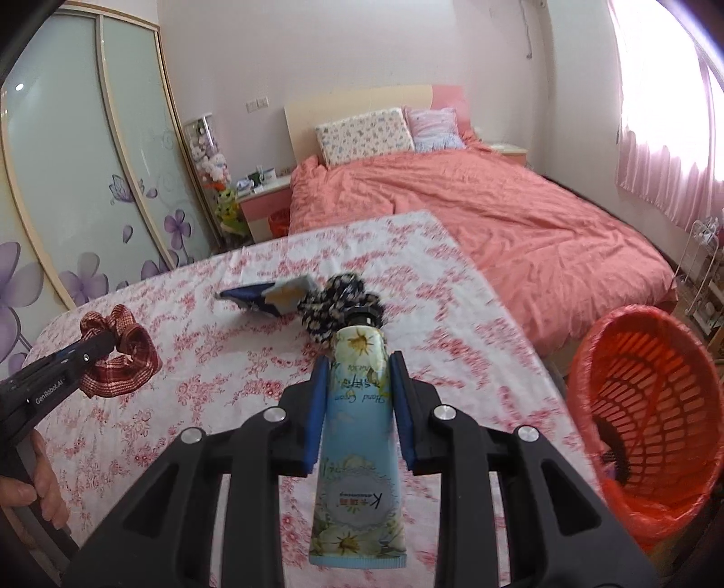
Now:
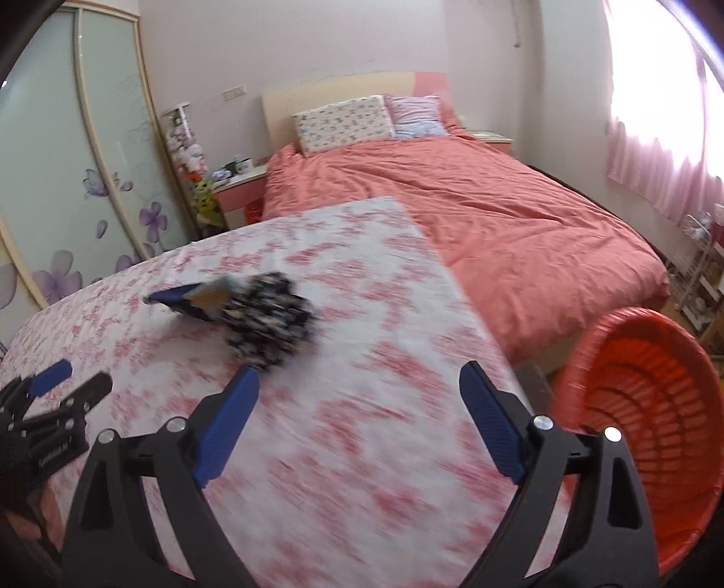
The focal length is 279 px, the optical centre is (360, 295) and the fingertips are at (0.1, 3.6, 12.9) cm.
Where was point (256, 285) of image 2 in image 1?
[336, 283]
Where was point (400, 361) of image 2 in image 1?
[452, 344]
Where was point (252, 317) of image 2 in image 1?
[337, 310]
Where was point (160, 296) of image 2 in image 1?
[236, 293]
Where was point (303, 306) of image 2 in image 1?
[377, 302]
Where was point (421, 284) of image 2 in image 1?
[462, 286]
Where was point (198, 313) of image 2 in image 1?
[271, 309]
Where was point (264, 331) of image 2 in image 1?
[346, 321]
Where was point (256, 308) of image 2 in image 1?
[339, 302]
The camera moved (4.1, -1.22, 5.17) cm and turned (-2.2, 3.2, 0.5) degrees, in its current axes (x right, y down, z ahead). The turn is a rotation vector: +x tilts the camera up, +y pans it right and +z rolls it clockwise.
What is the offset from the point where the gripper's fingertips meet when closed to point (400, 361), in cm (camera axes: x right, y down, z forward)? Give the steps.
In image 1: (452, 344)
Lens distortion: too large to triangulate
Estimated depth ≈ 19.2 cm
Right of the camera ≈ 2.8 cm
Down from the camera ≈ 4.7 cm
Offset = (right, down, depth) − fingertips = (2.8, 4.7, 19.2) − (0.1, 3.6, 12.9) = (2.7, 1.1, 6.3) cm
Between the fingers? no
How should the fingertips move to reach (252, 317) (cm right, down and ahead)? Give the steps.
In image 1: (337, 310)
Lens distortion: too large to triangulate
Estimated depth ≈ 18.3 cm
Right of the camera ≈ -7.5 cm
Down from the camera ≈ 1.5 cm
Offset = (right, down, depth) − fingertips = (-7.5, 1.5, 18.3) − (0.1, 3.6, 12.9) = (-7.6, -2.1, 5.4) cm
Between the fingers? no
